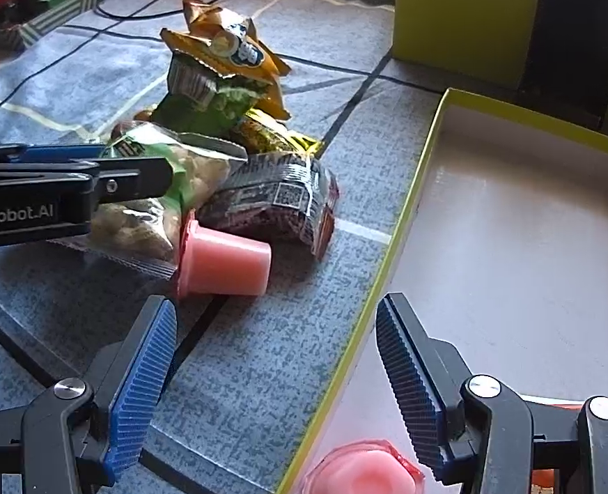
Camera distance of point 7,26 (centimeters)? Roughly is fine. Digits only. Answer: 44
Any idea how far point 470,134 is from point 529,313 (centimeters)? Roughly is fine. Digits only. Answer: 13
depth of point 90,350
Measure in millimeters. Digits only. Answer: 192
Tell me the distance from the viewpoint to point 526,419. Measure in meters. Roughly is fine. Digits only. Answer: 0.07
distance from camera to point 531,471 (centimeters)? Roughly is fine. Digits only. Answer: 6
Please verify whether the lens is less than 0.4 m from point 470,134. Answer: Yes.
